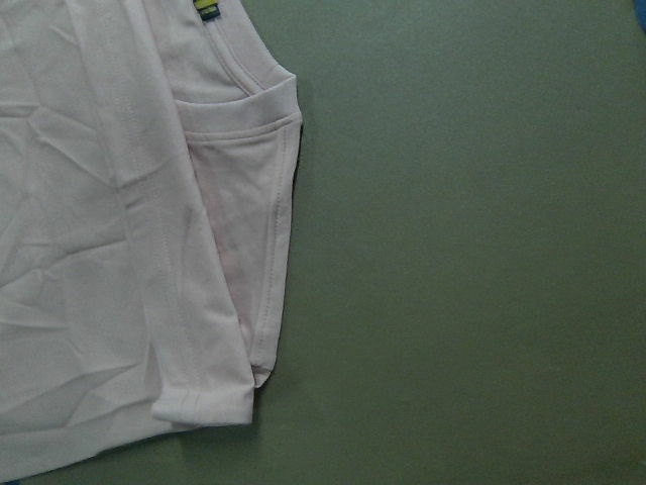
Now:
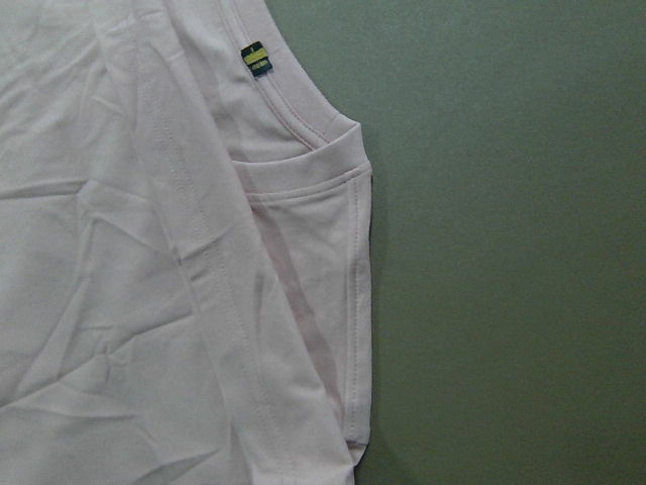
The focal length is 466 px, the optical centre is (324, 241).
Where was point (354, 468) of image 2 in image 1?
[256, 389]
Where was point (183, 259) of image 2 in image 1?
[120, 187]
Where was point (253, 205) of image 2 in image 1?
[190, 143]
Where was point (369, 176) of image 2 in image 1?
[299, 125]
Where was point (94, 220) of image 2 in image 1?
[41, 144]
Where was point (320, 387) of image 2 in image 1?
[233, 314]
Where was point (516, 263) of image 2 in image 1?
[420, 217]
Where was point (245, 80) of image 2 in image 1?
[194, 24]
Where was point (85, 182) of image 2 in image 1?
[36, 107]
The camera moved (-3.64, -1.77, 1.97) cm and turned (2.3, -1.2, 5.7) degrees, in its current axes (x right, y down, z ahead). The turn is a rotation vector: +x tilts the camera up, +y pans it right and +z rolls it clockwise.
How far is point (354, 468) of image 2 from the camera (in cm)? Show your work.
In image 1: (256, 389)
Lens distortion: small
With the camera's turn undone = (256, 389) rotated by (-2.3, 1.2, -5.7) degrees = (281, 415)
Shift in x = 281 - 354 = -73 px
Pixels from centre = 281 - 324 = -43 px
Depth = (focal length * move right - pixels from centre * move ahead) / shift = (466 * (-3.64) - (-43) * 1.97) / (-73) = (-1696.24 - (-84.71)) / (-73) = -1611.53 / (-73) = 22.1 cm
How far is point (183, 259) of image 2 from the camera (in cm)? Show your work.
In image 1: (120, 187)
Lens distortion: small
With the camera's turn undone = (120, 187) rotated by (-2.3, 1.2, -5.7) degrees = (129, 226)
Shift in x = 129 - 183 = -54 px
Pixels from centre = 129 - 324 = -195 px
Depth = (focal length * move right - pixels from centre * move ahead) / shift = (466 * (-3.64) - (-195) * 1.97) / (-54) = (-1696.24 - (-384.15)) / (-54) = -1312.09 / (-54) = 24.3 cm
